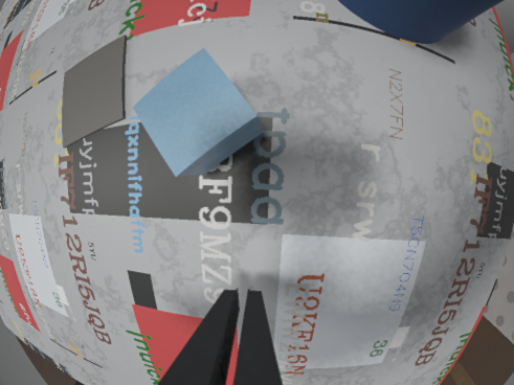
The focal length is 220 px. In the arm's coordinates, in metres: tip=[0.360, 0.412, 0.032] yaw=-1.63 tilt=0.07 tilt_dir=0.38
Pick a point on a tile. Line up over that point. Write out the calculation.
Tile: pixel (94, 92)
Going straight down, the gripper lands at: (249, 278)
Offset right in the picture ≈ -0.083 m
Offset up in the picture ≈ 0.095 m
Picture right, in the arm's axes = (cos(yaw), sin(yaw)) = (cos(-1.63), sin(-1.63)) = (-0.059, -0.998)
Picture up, in the arm's axes = (-sin(yaw), cos(yaw)) = (0.998, -0.059)
Move = offset right · picture right + offset up · picture up = -0.083 · (-0.059, -0.998) + 0.095 · (0.998, -0.059) = (0.100, 0.077) m
New position = tip + move = (0.360, 0.412) + (0.100, 0.077) = (0.460, 0.489) m
Distance to move = √(0.100² + 0.077²) = 0.126 m
Lined up already (within 0.02 m)? 0.126 ≥ 0.02, so no
